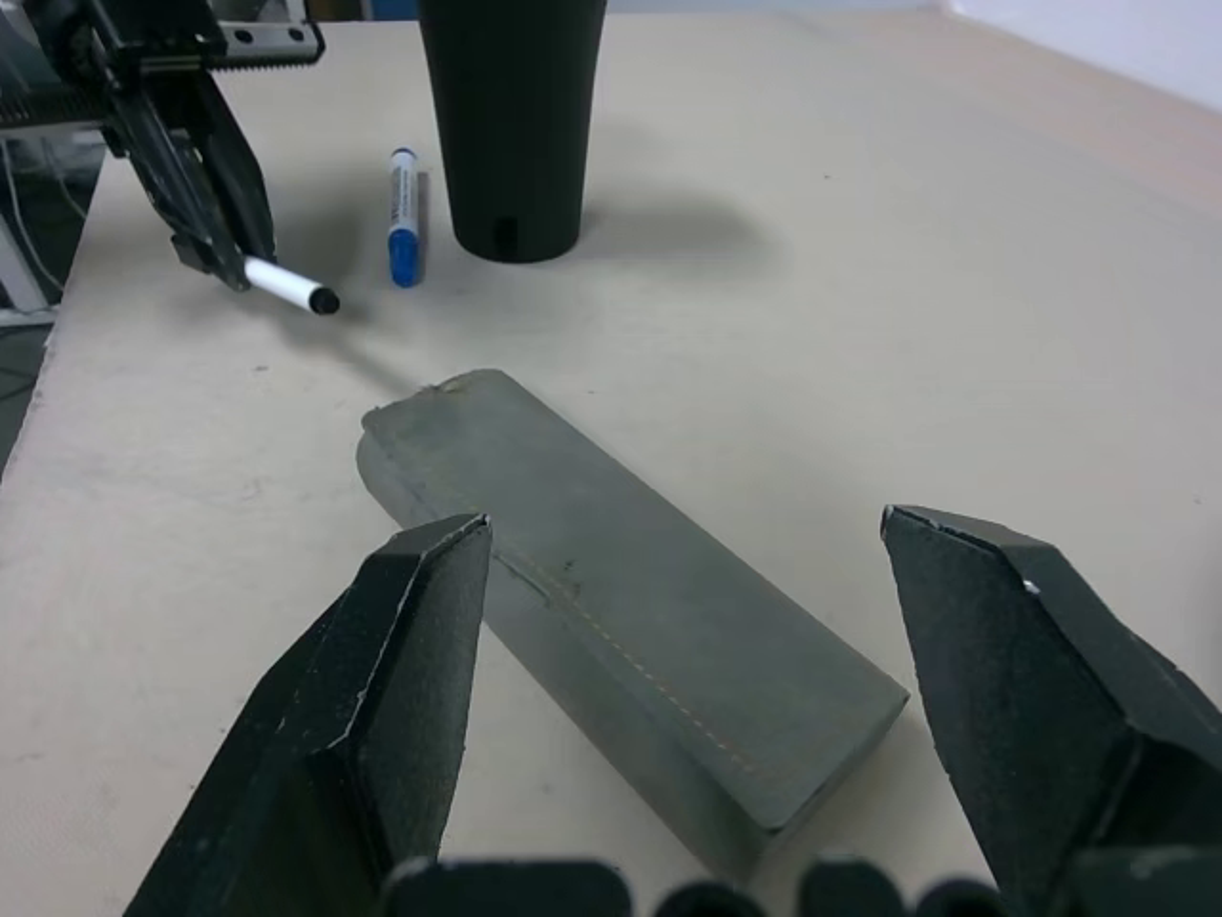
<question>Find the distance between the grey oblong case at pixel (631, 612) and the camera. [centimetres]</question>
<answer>about 17.0 centimetres</answer>
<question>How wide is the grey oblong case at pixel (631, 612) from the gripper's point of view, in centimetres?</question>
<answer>about 5.6 centimetres</answer>
